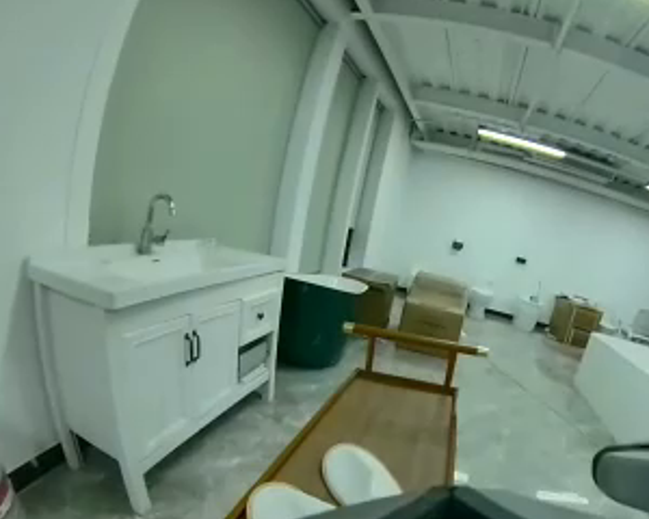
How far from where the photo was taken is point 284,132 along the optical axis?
2.558m

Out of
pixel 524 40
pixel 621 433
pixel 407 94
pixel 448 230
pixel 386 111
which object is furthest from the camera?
pixel 448 230

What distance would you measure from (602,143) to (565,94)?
0.983m

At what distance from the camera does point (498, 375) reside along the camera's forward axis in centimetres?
245.8

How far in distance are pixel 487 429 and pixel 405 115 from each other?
4.224m

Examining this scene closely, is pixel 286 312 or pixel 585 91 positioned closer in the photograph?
pixel 286 312

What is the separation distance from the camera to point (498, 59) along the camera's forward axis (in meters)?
2.681

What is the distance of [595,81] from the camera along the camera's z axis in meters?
2.227

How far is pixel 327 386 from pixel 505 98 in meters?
3.719

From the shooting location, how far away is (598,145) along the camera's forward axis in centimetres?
304.8

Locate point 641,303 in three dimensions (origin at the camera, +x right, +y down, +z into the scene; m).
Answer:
(4.797, 0.482, 3.452)

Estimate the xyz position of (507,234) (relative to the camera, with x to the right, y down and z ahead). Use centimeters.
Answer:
(266.4, -46.5, 439.8)

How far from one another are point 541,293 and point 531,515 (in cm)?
520.0

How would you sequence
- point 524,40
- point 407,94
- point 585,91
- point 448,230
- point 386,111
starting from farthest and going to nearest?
point 448,230
point 386,111
point 407,94
point 585,91
point 524,40

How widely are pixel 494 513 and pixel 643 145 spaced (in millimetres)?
4863

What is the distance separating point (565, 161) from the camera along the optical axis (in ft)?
12.804

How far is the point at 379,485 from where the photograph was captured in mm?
422

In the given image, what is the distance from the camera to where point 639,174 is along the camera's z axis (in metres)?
3.258

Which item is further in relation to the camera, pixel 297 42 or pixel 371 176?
pixel 371 176

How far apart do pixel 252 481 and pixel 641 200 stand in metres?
5.726

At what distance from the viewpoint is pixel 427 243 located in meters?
4.935

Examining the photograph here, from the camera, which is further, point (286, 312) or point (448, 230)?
point (448, 230)

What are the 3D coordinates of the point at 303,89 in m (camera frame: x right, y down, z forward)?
(-0.214, -1.334, 2.615)
